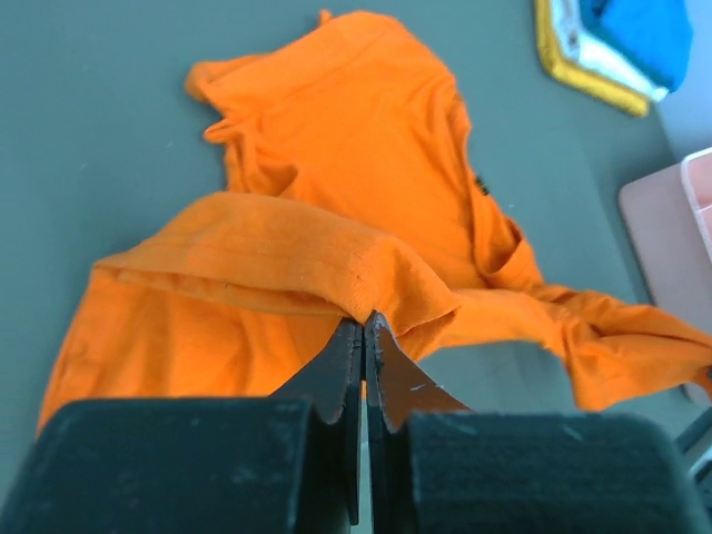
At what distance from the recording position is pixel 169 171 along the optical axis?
310mm

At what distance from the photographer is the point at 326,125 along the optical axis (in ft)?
1.203

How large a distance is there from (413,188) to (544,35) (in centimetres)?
29.3

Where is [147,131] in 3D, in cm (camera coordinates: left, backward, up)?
(15.3, -30.8, 9.7)

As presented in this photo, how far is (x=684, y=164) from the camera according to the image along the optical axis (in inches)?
18.47

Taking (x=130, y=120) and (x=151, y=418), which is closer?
(x=151, y=418)

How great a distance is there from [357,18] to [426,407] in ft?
1.360

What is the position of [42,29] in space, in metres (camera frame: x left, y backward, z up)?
(0.214, -0.289, 0.160)

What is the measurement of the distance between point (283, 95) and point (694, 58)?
617 millimetres

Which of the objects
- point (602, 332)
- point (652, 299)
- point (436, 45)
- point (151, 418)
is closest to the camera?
point (151, 418)

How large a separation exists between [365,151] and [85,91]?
0.212 m

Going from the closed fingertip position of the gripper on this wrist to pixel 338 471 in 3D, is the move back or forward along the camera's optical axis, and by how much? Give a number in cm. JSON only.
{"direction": "back", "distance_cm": 9.4}

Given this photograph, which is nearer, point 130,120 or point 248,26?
point 130,120

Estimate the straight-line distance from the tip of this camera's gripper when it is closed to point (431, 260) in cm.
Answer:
24.7

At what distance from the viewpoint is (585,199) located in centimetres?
51.3

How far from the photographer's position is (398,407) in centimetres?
7.3

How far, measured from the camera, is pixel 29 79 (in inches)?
11.05

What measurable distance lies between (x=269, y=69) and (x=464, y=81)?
0.728ft

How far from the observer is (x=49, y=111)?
283 millimetres

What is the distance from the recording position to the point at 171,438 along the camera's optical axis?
3.3 cm

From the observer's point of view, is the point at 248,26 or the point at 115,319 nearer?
the point at 115,319

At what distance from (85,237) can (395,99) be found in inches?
11.05

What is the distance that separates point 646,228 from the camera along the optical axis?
514 millimetres

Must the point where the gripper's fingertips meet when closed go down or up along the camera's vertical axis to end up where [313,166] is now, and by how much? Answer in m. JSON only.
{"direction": "up", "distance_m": 0.102}

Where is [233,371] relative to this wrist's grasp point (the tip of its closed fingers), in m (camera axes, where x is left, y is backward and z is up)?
(0.084, -0.131, -0.048)

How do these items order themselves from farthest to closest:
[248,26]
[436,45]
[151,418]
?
1. [436,45]
2. [248,26]
3. [151,418]

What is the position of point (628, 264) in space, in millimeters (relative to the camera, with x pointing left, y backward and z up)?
(-327, -529, 4)
